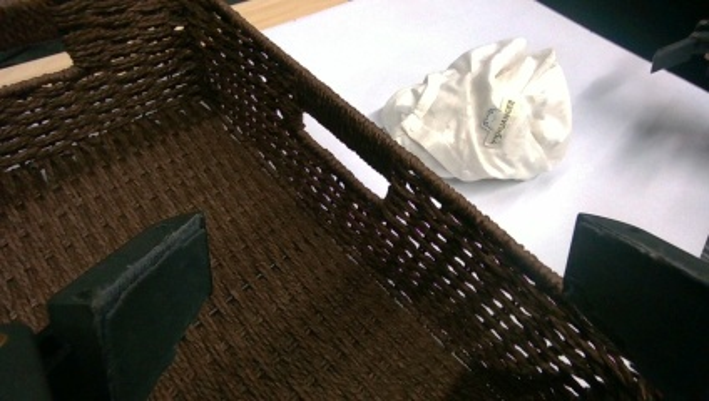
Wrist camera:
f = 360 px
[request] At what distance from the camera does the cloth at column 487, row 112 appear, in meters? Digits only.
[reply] 0.287
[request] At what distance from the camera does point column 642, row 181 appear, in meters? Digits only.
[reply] 0.391
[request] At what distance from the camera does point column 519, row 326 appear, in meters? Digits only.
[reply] 0.186
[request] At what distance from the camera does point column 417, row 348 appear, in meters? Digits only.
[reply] 0.242
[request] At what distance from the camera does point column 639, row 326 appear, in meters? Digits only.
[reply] 0.070
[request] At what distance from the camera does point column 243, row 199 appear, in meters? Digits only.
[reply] 0.288
